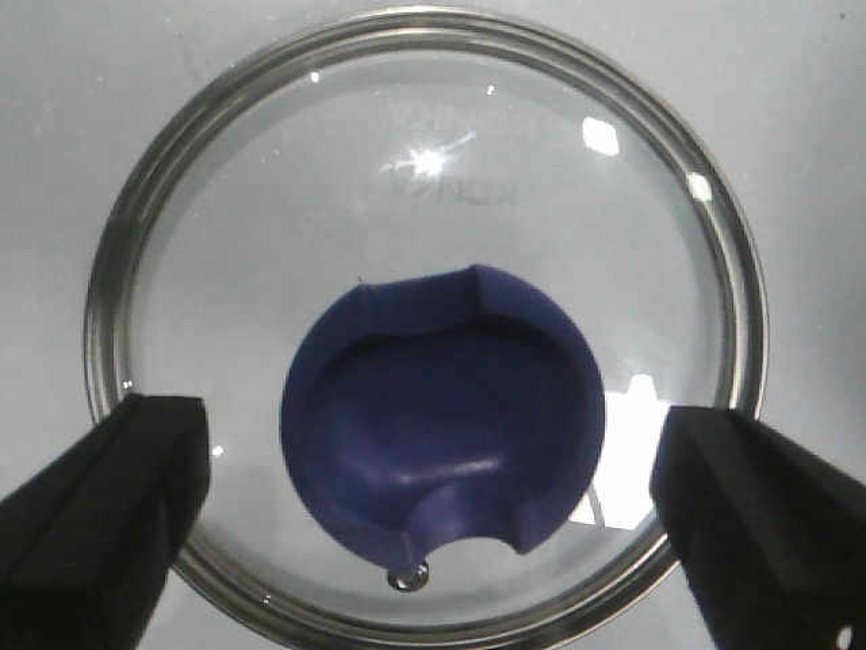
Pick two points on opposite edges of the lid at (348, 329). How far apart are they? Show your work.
Real size: about 17.7 cm
Edge pixels: (85, 329), (763, 329)
Size in pixels = 763 - 85 = 678 px
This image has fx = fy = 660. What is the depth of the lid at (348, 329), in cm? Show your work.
Distance from the camera = focal length * real size / size in pixels = 660 * 17.7 / 678 = 17.2 cm
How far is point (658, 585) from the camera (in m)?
0.185
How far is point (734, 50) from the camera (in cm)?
17.6
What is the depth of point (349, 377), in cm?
12.8
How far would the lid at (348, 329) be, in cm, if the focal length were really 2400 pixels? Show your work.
Distance from the camera = focal length * real size / size in pixels = 2400 * 17.7 / 678 = 62.7 cm
